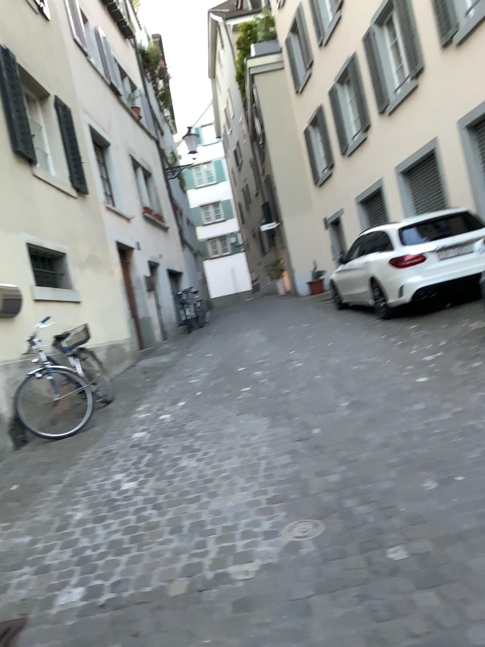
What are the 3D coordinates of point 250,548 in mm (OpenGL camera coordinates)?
(38, -1016, -2363)

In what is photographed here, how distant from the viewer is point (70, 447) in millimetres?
4492

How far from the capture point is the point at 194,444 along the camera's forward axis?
3938 millimetres

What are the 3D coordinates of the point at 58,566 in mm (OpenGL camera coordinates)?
(-878, -1196, -2586)

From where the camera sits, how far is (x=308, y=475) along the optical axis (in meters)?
3.01

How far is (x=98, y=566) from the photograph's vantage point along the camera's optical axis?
250 cm

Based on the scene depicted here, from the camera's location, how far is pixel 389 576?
1982 mm

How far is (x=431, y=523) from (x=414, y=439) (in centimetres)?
94

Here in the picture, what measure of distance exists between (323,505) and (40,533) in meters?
1.58

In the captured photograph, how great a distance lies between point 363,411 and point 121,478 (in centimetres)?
174

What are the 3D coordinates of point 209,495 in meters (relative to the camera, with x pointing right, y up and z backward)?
(-0.18, -0.99, -3.00)

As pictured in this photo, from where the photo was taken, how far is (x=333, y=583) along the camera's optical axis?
6.60 feet

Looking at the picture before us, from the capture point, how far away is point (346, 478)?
9.40 feet

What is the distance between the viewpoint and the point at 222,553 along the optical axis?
2371 millimetres

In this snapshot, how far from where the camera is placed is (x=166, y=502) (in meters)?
3.01
